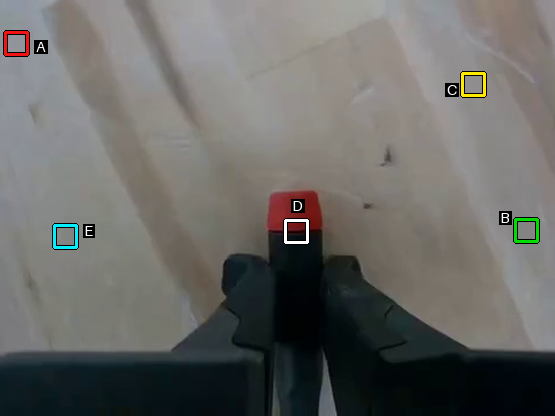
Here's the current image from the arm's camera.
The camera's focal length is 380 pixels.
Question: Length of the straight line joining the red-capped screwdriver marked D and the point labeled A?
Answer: Estimated: 0.071 metres.

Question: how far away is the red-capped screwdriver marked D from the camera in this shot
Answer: I'd estimate 0.082 metres.

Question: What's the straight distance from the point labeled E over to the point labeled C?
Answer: They're about 0.096 metres apart.

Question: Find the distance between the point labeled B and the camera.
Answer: I'd estimate 0.087 metres.

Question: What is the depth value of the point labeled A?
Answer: Estimated at 0.076 metres.

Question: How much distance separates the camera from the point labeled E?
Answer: 0.082 metres.

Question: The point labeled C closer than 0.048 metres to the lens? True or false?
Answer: False

